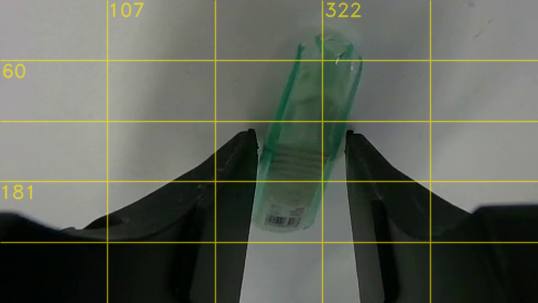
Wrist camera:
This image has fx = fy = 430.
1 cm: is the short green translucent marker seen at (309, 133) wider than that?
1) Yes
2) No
1)
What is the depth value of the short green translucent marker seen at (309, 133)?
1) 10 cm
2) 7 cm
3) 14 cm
3)
